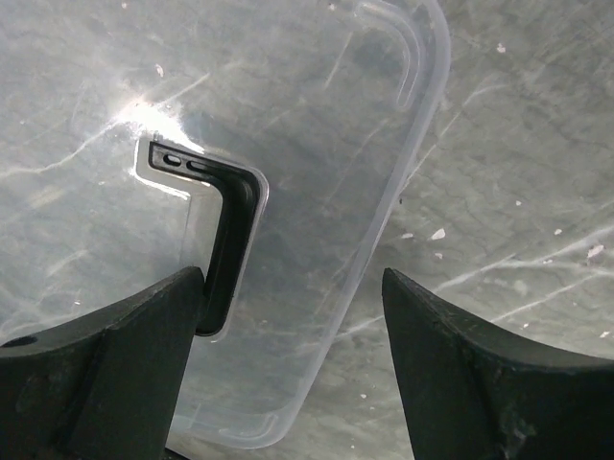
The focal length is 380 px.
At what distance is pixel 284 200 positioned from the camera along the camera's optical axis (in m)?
0.15

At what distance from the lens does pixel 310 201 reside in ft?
0.51

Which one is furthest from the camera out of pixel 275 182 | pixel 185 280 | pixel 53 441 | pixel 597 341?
pixel 597 341

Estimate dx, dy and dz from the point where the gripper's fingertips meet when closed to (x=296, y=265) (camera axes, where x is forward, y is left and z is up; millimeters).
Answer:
(20, 5, 4)

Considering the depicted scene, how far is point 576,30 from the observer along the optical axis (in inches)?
4.84

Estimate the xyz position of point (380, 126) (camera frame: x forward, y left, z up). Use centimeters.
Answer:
(14.0, -2.8, 3.9)

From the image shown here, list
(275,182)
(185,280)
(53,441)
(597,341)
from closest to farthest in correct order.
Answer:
(53,441), (185,280), (275,182), (597,341)

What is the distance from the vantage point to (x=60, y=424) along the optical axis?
6.7 centimetres

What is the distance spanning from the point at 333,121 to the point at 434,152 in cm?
4.0

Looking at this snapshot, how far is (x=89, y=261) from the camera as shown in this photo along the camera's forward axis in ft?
0.57

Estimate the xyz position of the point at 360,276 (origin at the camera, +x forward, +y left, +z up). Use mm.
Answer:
(169, -24, -20)

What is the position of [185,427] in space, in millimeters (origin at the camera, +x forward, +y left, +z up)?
(224, 72, -118)

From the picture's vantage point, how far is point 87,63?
0.444ft

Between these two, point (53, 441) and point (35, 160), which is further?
point (35, 160)

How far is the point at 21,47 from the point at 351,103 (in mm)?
121

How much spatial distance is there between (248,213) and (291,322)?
6.1 cm

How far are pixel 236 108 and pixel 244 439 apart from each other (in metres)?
0.19

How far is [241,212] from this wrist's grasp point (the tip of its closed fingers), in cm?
4.0

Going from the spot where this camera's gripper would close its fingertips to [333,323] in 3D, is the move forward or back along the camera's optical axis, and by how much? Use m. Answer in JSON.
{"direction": "forward", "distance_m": 0.033}

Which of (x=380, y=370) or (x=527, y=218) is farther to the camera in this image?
(x=380, y=370)

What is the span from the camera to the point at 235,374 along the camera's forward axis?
0.660ft

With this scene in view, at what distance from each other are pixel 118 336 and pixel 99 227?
0.318 feet

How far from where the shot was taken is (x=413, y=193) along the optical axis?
151 millimetres

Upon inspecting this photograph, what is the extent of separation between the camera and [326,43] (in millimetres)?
129

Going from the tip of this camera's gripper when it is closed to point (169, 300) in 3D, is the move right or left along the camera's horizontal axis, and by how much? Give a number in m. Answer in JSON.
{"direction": "left", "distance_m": 0.044}

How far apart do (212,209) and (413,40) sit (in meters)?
0.10
